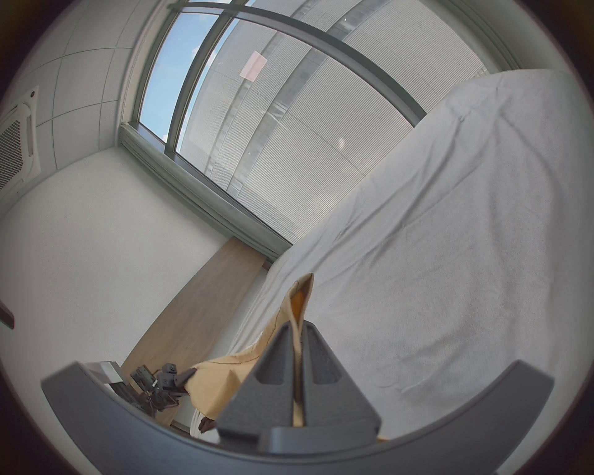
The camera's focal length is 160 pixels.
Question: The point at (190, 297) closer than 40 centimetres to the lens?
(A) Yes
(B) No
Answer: B

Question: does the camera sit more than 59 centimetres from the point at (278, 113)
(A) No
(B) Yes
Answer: B

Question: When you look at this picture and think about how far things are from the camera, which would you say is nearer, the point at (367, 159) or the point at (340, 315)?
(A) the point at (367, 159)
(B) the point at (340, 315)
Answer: B

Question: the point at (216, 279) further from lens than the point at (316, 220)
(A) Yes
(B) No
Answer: B

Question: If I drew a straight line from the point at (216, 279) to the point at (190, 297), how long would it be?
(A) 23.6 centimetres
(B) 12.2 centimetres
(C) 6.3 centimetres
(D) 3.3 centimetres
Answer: A

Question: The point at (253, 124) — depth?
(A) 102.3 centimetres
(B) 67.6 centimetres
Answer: A

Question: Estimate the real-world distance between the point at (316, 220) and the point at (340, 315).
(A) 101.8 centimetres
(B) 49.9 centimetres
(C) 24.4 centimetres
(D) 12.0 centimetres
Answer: A

